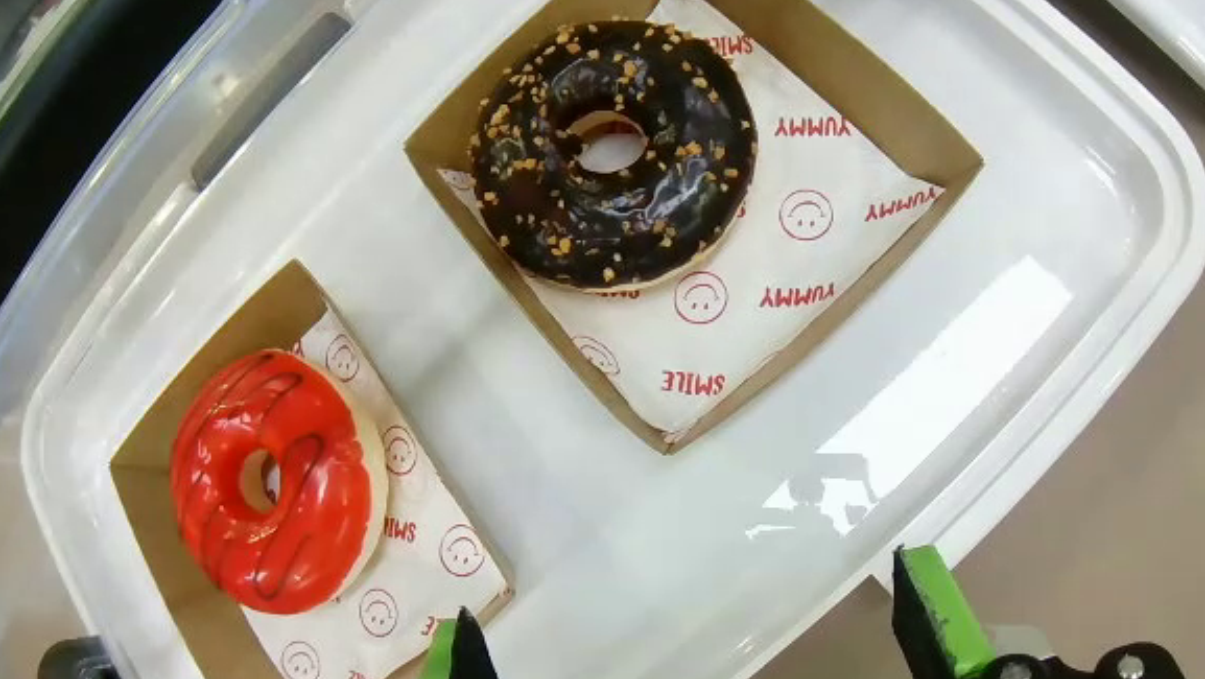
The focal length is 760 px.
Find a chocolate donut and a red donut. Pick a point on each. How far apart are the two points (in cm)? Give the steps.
Chocolate donut: at (581, 228), depth ≈ 22.5 cm
Red donut: at (285, 556), depth ≈ 23.1 cm
Difference across the image ≈ 14.5 cm
Depth difference = 23.1 − 22.5 = 0.6 cm
Straight-line distance = √(difference across the image² + depth difference²) = √(14.5² + 0.6²) = 14.5 cm
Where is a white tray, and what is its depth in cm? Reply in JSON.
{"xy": [665, 573], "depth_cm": 23.3}
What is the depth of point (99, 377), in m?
0.30
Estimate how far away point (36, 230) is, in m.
0.08
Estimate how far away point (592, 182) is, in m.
0.23
